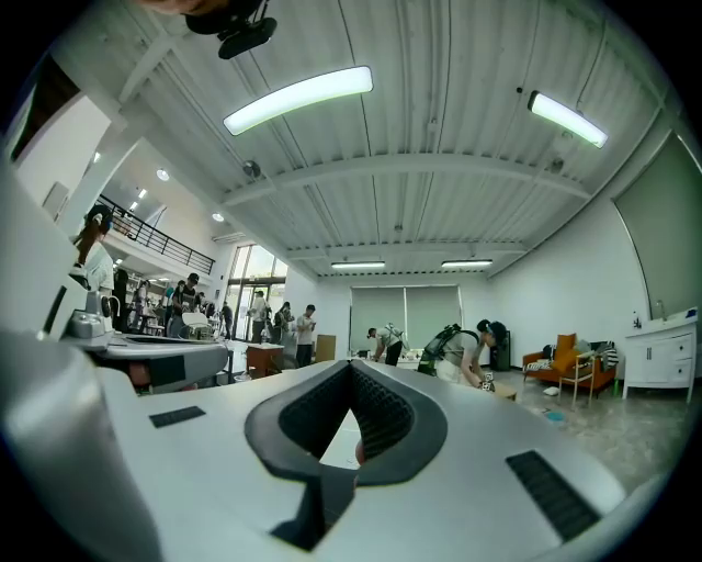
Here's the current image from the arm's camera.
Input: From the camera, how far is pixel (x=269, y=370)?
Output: Around 253.0 centimetres.
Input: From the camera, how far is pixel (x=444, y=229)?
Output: Around 275.2 centimetres.
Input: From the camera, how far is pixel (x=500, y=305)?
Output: Around 366.6 centimetres.
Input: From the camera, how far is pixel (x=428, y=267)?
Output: Around 447.5 centimetres.
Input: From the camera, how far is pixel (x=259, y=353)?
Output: Around 248.0 centimetres.
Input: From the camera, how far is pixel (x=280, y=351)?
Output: Around 290.6 centimetres.
